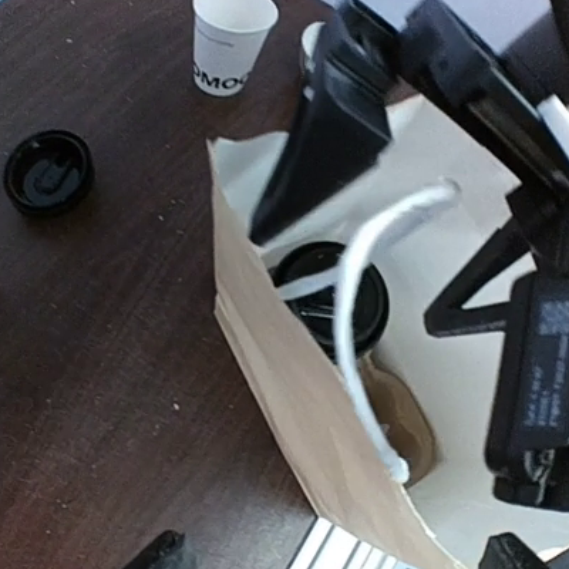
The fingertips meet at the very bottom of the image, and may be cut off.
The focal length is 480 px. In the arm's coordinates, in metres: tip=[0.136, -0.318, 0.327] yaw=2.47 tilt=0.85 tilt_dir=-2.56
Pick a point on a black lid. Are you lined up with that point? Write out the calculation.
Black lid: pixel (47, 177)
Spot straight below the gripper: (213, 505)
Offset right in the image ≈ -0.193 m
Offset up in the image ≈ 0.278 m
Image right, in the arm's axes = (cos(yaw), sin(yaw)) = (cos(2.47), sin(2.47)) = (-0.783, 0.622)
Image up, in the arm's axes = (-sin(yaw), cos(yaw)) = (-0.622, -0.783)
Move = offset right * image right + offset up * image up = -0.193 * (-0.783, 0.622) + 0.278 * (-0.622, -0.783) = (-0.022, -0.338) m
New position = tip + move = (0.136, -0.318) + (-0.022, -0.338) = (0.114, -0.656) m
Length of the move = sqrt((-0.022)^2 + (-0.338)^2) = 0.339 m
Lined up (within 0.02 m)? 0.339 >= 0.02, so no
